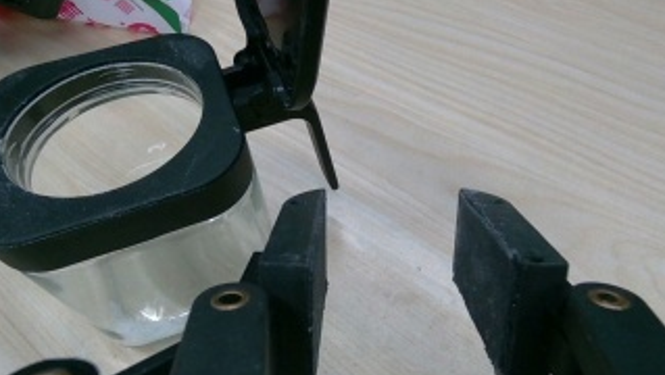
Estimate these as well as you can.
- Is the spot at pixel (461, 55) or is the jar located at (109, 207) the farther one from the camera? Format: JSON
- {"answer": "spot at pixel (461, 55)"}
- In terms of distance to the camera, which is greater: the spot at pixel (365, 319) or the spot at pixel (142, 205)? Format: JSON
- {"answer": "spot at pixel (365, 319)"}
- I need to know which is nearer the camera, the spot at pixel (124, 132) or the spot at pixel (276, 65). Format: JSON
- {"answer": "spot at pixel (276, 65)"}
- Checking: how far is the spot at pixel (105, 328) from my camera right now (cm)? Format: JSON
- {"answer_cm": 15.6}
